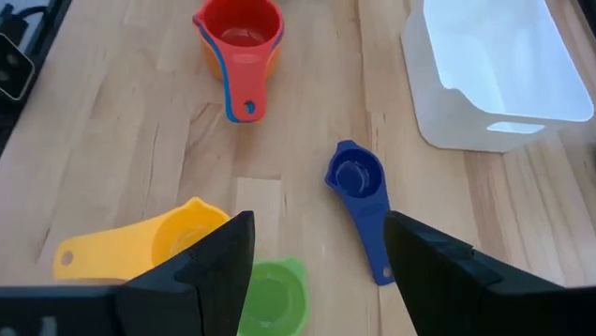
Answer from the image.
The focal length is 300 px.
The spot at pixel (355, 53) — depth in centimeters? 38.1cm
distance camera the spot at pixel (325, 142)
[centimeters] 32.3cm
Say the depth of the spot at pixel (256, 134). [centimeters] 31.1cm
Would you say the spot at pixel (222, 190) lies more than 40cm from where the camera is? no
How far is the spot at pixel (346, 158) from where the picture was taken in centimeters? 30.1cm
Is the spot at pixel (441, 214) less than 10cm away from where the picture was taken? no
